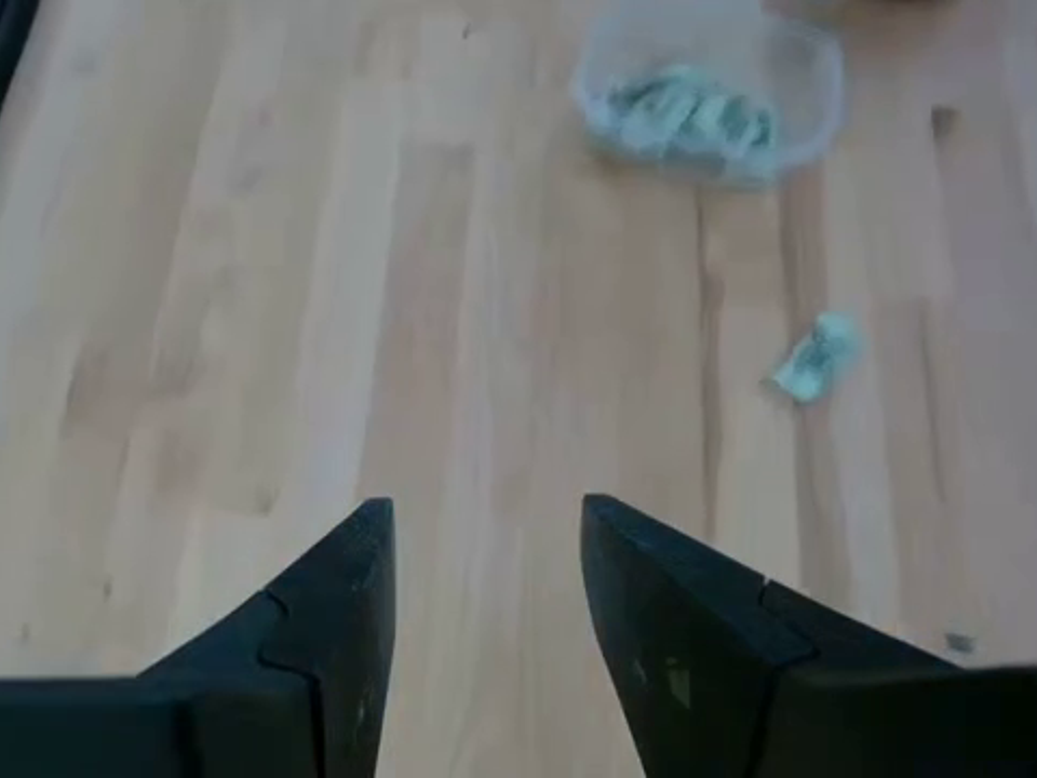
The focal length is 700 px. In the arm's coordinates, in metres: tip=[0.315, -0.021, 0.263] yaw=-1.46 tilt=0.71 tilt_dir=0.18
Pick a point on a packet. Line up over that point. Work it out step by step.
Packet: at (822, 355)
Where the gripper would land: (472, 614)
Offset right in the picture ≈ 0.195 m
Offset up in the picture ≈ 0.131 m
Picture right, in the arm's axes = (cos(yaw), sin(yaw)) = (cos(-1.46), sin(-1.46)) = (0.111, -0.994)
Picture up, in the arm's axes = (-sin(yaw), cos(yaw)) = (0.994, 0.111)
Move = offset right × picture right + offset up × picture up = 0.195 × (0.111, -0.994) + 0.131 × (0.994, 0.111) = (0.152, -0.179) m
New position = tip + move = (0.315, -0.021) + (0.152, -0.179) = (0.467, -0.200) m
Length of the move = √(0.152² + (-0.179)²) = 0.235 m
Lined up before moving (within 0.02 m)? 0.235 ≥ 0.02, so no
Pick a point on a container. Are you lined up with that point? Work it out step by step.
Container: at (714, 98)
Where the gripper would land: (472, 614)
Offset right in the picture ≈ 0.155 m
Offset up in the picture ≈ 0.294 m
Picture right, in the arm's axes = (cos(yaw), sin(yaw)) = (cos(-1.46), sin(-1.46)) = (0.111, -0.994)
Picture up, in the arm's axes = (-sin(yaw), cos(yaw)) = (0.994, 0.111)
Move = offset right × picture right + offset up × picture up = 0.155 × (0.111, -0.994) + 0.294 × (0.994, 0.111) = (0.309, -0.121) m
New position = tip + move = (0.315, -0.021) + (0.309, -0.121) = (0.624, -0.142) m
Length of the move = √(0.309² + (-0.121)²) = 0.332 m
Lined up (within 0.02 m)? 0.332 ≥ 0.02, so no
